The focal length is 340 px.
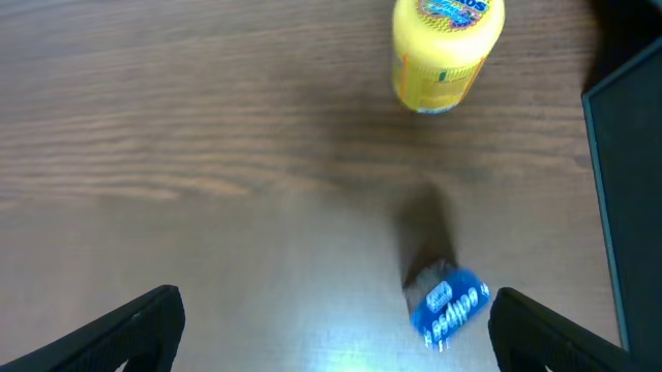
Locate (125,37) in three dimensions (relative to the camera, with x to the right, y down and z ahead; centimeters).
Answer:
(-19.3, -13.8, 30.8)

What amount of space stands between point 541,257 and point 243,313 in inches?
8.56

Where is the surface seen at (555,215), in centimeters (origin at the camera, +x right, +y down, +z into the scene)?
(15.5, 2.0, 23.1)

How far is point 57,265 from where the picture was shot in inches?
11.18

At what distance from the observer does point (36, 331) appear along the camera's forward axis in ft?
0.912

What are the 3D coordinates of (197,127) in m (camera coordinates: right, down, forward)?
(-0.115, -0.049, 0.283)

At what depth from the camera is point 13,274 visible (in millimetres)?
289

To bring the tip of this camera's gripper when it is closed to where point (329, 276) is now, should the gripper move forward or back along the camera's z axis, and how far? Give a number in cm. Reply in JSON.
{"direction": "forward", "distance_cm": 15.3}

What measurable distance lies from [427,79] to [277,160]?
13.0 centimetres

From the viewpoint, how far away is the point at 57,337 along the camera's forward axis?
27.4 cm

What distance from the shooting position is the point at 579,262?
0.225m

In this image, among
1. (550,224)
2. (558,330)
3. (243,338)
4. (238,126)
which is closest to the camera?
(558,330)

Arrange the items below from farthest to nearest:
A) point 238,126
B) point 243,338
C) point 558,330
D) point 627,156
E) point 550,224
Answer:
point 238,126, point 243,338, point 550,224, point 627,156, point 558,330

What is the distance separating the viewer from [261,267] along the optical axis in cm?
25.7

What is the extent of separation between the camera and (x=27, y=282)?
0.286 metres

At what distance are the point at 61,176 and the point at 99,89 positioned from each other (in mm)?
85

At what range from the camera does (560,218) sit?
230mm

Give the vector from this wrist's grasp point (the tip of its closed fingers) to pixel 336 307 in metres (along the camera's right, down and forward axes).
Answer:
(0.003, 0.055, 0.149)

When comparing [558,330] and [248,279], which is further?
[248,279]

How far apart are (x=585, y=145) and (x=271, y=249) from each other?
0.240 meters

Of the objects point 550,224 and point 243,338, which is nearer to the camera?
point 550,224

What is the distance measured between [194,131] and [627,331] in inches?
13.43

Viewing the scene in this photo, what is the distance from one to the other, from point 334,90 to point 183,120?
0.132 metres

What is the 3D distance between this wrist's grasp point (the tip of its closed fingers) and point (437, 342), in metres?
0.093

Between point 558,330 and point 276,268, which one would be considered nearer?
point 558,330

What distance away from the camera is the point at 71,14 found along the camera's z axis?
32.2 cm

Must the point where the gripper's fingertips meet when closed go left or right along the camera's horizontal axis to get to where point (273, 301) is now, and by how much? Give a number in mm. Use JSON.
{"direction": "left", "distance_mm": 44}
